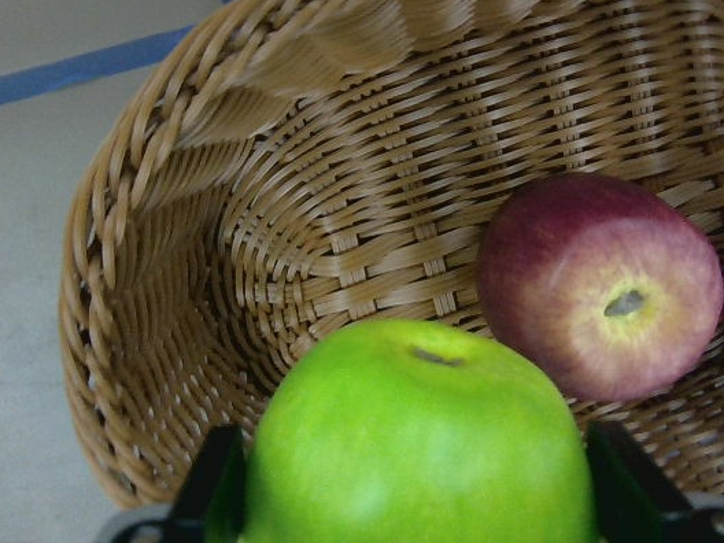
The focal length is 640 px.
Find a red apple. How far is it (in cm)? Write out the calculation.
Pixel: (602, 283)
Endpoints: (499, 210), (699, 360)
Apparent size = √((699 − 499)² + (360 − 210)²) = 250 px
Real size ≈ 7.9 cm
Distance from the camera = focal length × real size / apparent size = 640 × 7.9 / 250 = 20.2 cm
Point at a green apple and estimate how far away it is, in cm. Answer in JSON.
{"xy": [417, 447], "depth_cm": 13.3}
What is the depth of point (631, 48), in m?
0.241
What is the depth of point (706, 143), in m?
0.255
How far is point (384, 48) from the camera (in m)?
0.218
